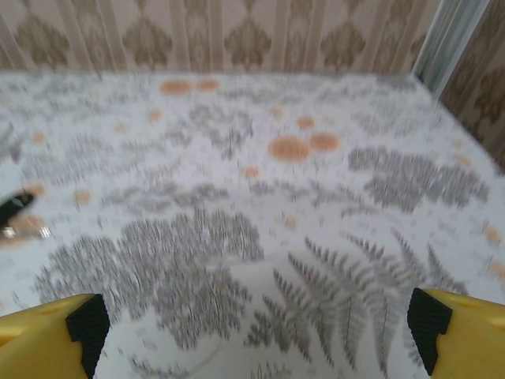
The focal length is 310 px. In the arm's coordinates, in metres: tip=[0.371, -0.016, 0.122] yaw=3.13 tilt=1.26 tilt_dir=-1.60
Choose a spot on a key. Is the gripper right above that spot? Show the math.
Key: pixel (12, 207)
Where the gripper would land: below the image
Offset right in the image ≈ -0.193 m
Offset up in the image ≈ 0.129 m
Image right, in the arm's axes = (cos(yaw), sin(yaw)) = (cos(3.13), sin(3.13)) = (-1.000, 0.012)
Image up, in the arm's axes = (-sin(yaw), cos(yaw)) = (-0.012, -1.000)
Move = offset right · image right + offset up · image up = -0.193 · (-1.000, 0.012) + 0.129 · (-0.012, -1.000) = (0.191, -0.131) m
Goal = tip + move = (0.371, -0.016) + (0.191, -0.131) = (0.562, -0.147) m
Distance to move = √(0.191² + (-0.131)²) = 0.232 m
Lined up (within 0.02 m)? 0.232 ≥ 0.02, so no
